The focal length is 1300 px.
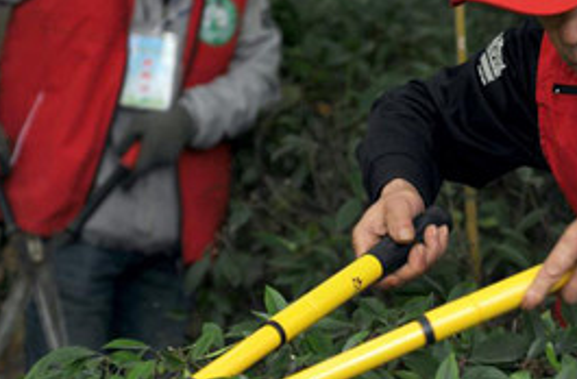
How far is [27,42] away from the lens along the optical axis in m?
3.86

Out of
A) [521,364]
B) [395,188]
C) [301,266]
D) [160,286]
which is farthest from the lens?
[160,286]

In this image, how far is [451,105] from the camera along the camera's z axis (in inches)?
104

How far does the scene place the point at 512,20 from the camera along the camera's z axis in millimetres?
4839

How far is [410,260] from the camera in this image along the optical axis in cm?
228

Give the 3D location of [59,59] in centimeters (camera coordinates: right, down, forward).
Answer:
(-65, -37, 380)

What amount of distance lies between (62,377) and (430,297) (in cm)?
63

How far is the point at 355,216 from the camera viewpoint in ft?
10.8

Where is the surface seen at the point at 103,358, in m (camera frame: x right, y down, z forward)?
(-0.29, 0.26, 2.05)

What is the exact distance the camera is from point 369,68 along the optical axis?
438 cm

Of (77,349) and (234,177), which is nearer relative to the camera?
(77,349)

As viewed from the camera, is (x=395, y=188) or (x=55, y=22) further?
(x=55, y=22)

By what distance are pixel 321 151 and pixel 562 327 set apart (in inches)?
75.2

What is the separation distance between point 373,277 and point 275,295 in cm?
17

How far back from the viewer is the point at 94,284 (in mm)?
3917

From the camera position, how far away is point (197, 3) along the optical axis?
388 cm

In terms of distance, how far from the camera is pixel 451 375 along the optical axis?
1774 millimetres

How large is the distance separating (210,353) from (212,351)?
3 cm

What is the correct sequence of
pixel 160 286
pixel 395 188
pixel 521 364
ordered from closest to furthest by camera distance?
pixel 521 364
pixel 395 188
pixel 160 286

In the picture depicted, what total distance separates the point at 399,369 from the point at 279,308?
0.26 m

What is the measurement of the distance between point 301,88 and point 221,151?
1.50ft

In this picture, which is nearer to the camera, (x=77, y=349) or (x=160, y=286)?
(x=77, y=349)

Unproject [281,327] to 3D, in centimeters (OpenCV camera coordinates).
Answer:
(-1, 21, 200)
